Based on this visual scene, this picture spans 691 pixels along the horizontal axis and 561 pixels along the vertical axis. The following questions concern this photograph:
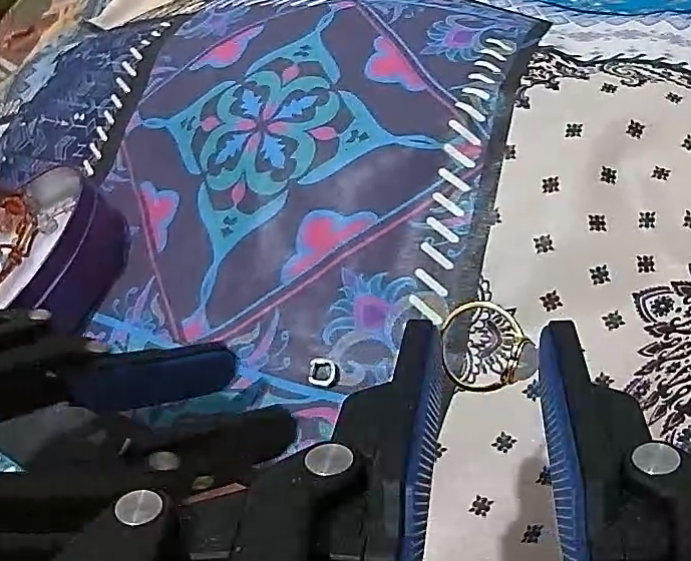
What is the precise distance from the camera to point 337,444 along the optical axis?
8.6cm

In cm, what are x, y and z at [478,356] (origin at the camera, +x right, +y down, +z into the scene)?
(4.5, 2.6, 20.9)

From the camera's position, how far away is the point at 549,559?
0.148m

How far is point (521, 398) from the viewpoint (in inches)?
7.71

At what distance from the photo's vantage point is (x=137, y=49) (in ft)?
1.073

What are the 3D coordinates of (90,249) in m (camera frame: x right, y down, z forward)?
(-0.112, -0.010, 0.256)

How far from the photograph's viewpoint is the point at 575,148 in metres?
0.212

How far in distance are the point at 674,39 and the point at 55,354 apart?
0.304 m

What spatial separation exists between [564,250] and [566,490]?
0.139 metres

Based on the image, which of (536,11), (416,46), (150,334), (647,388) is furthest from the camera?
(536,11)

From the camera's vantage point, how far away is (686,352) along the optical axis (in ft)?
0.532

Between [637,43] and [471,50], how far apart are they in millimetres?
82

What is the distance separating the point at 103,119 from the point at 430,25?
18.6cm

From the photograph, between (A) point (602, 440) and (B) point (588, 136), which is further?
(B) point (588, 136)

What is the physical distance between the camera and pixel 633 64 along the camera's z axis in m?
0.234

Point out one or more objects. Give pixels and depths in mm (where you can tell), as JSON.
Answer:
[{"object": "purple heart-shaped jewelry box", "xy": [84, 244], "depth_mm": 252}, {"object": "gold ring", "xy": [482, 332]}]

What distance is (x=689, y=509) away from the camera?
0.216ft

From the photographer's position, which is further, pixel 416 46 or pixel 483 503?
pixel 416 46
